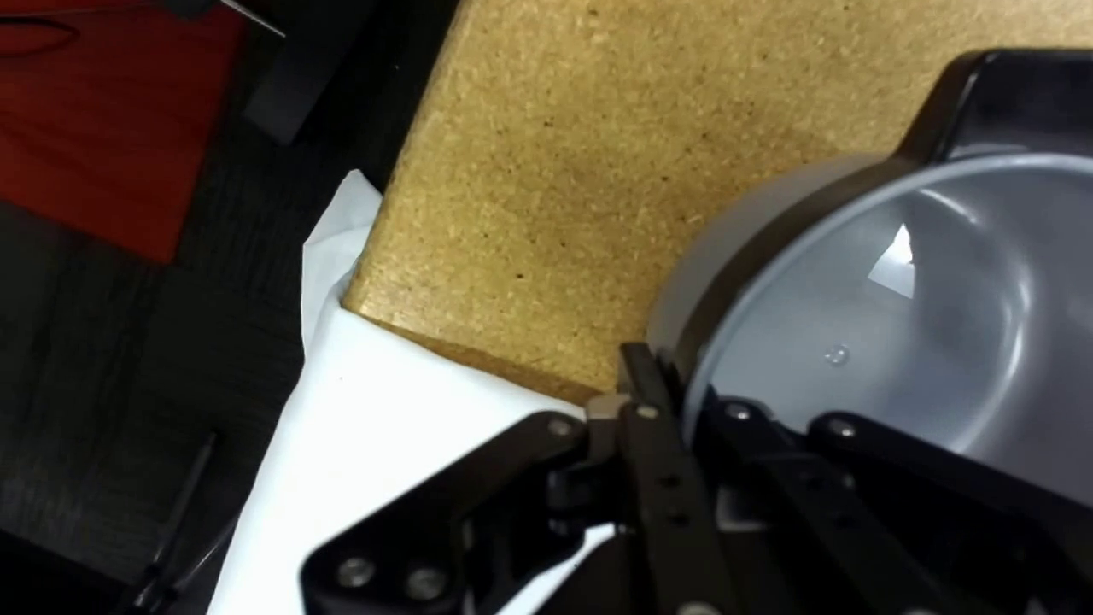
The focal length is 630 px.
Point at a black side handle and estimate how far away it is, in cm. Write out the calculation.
Location: (1034, 102)
Opposite edges: (991, 49), (996, 153)
Apparent size = √((996 - 991)² + (153 - 49)²) = 104 px
True size ≈ 1.9 cm
Depth = focal length × true size / apparent size = 630 × 1.9 / 104 = 11.5 cm
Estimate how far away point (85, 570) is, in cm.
105.4
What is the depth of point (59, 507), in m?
1.040
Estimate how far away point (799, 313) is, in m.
0.186
